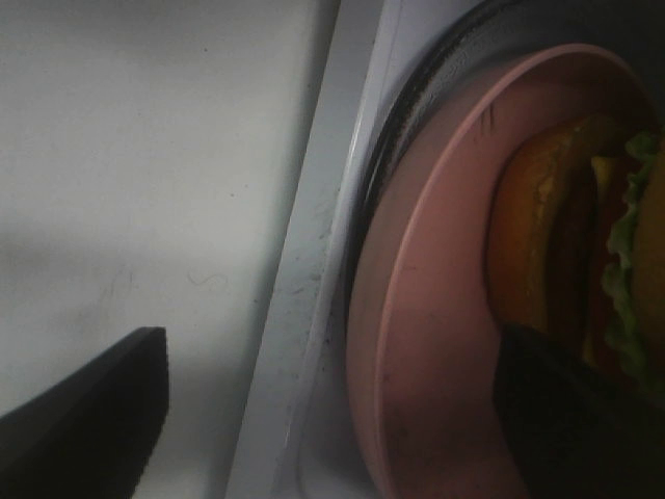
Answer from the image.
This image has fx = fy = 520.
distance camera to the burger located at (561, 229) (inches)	8.1
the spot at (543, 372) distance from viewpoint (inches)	3.9
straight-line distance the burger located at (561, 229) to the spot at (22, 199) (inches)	7.3
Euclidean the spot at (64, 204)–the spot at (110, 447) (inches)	3.4
